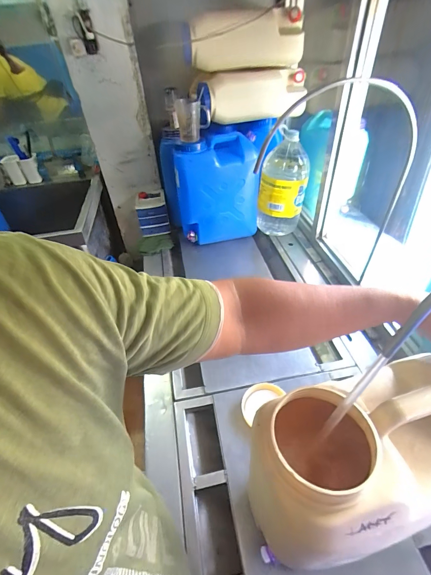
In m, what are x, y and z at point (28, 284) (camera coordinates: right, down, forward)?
(-0.116, -0.002, 0.184)

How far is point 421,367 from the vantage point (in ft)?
1.32

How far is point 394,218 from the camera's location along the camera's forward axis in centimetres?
125.2

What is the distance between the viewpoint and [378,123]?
43.82 inches

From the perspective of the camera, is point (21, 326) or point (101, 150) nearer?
point (21, 326)

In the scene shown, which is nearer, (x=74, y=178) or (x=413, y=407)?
(x=413, y=407)

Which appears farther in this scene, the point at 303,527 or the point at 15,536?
the point at 303,527

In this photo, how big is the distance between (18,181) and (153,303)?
1454 millimetres

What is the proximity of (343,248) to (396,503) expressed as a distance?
130.3 cm

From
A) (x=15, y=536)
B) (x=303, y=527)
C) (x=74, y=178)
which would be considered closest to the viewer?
(x=15, y=536)

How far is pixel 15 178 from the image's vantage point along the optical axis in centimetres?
132.6

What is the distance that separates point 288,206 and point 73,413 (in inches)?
46.01

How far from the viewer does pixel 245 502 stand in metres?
0.63

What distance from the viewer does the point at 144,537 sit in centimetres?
29.1

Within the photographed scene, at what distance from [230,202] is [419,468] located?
39.74 inches

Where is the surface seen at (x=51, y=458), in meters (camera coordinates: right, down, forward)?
(-0.103, 0.108, 0.187)

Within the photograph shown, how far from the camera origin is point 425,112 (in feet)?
3.53

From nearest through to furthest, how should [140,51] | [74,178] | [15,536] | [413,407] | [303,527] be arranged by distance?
1. [15,536]
2. [303,527]
3. [413,407]
4. [140,51]
5. [74,178]

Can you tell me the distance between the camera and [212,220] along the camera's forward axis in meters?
1.23

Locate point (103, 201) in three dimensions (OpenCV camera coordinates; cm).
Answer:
(-53.6, -41.4, 142.0)

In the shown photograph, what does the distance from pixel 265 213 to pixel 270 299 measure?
3.360 feet

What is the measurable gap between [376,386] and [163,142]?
1103mm

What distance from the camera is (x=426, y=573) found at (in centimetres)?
53.1
